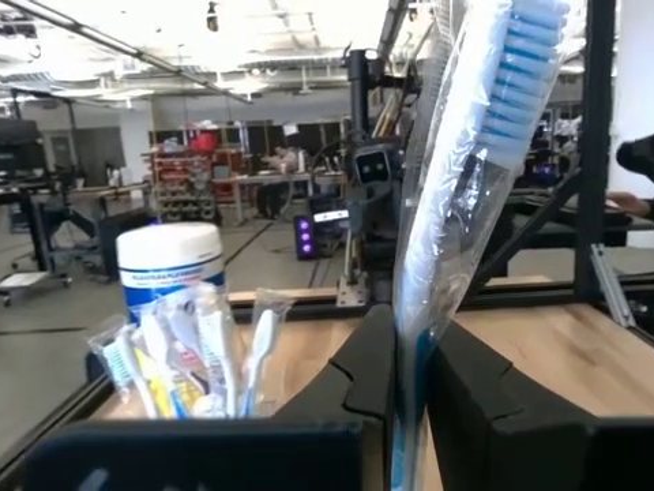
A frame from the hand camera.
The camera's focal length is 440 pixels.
- nearer to lens (the point at [198, 349] / the point at [606, 394]): The point at [198, 349]
- nearer to lens (the point at [507, 32] / the point at [388, 206]): The point at [507, 32]
- nearer to lens (the point at [413, 468] / the point at [279, 356]): The point at [413, 468]
- distance the point at [279, 356] to the point at [388, 206]: 0.27 meters
- camera depth of the point at [209, 393]: 0.34 meters
- the point at [209, 393] to the point at [198, 349] dist: 0.04 meters
